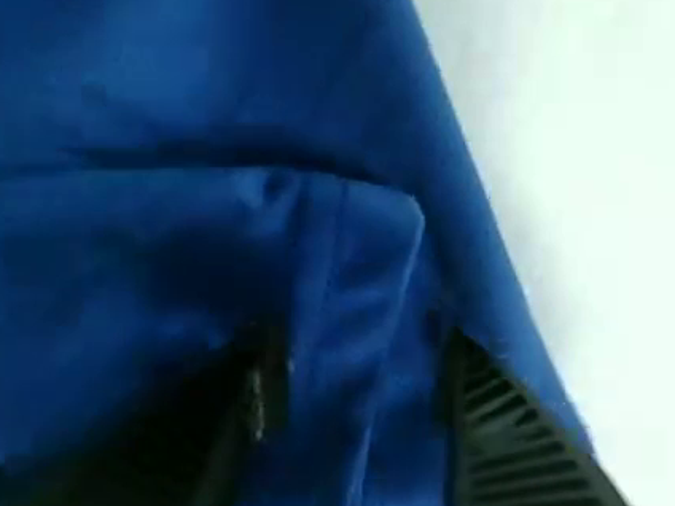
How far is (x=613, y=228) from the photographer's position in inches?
5.77

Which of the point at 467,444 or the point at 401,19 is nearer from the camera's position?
the point at 467,444

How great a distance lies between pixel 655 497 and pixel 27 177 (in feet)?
0.495

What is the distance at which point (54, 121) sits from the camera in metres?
0.126

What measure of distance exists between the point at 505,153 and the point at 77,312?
8.8cm

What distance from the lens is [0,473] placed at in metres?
0.142

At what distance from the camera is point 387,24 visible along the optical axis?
0.409 ft

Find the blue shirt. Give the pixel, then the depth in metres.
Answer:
(89,107), 0.126 metres

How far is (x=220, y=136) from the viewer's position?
5.14 inches

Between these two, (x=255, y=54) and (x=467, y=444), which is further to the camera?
(x=255, y=54)

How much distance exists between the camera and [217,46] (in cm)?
12.6

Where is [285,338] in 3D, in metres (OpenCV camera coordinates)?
(-0.010, 0.016, 0.134)

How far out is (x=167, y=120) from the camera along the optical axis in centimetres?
12.8

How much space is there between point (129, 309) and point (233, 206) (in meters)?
0.029

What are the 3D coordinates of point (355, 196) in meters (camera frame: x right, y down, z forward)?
(0.003, -0.011, 0.134)

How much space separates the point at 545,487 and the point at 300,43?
8.3cm

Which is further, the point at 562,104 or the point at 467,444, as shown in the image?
the point at 562,104

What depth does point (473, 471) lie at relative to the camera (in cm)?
9.4
